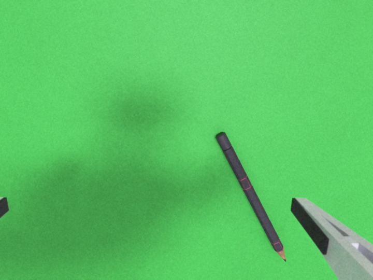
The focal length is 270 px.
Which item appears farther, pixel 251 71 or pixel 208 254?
pixel 208 254

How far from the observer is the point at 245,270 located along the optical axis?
243mm

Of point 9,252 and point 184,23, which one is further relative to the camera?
point 9,252

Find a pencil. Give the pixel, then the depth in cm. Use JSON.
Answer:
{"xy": [250, 192], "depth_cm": 21.4}

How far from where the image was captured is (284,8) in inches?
7.33

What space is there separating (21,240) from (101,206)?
0.07 meters

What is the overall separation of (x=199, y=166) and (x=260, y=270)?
0.371 feet

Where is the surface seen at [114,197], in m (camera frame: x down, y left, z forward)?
(0.046, 0.058, 0.220)

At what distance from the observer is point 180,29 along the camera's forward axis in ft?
0.61

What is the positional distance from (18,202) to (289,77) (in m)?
0.23

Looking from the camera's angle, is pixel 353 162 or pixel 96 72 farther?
pixel 353 162

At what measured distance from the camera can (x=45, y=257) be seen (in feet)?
0.76

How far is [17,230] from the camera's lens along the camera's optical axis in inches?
8.85

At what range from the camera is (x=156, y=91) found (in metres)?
0.20

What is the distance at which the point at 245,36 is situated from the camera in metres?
0.19

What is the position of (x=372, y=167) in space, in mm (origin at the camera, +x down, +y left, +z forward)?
(22, -149, 221)

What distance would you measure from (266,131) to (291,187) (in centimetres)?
5.2

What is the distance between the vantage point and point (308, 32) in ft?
0.63
